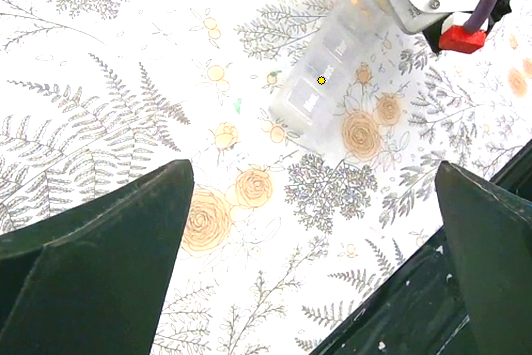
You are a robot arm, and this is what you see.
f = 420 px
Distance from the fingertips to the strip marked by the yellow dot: 163 mm.
